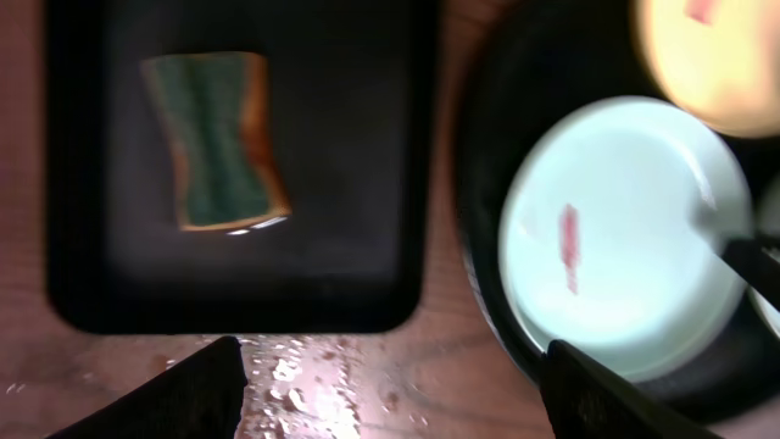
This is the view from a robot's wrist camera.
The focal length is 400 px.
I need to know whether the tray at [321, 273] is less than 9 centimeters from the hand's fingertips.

nope

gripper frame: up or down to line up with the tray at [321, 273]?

down

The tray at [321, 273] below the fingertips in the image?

nope

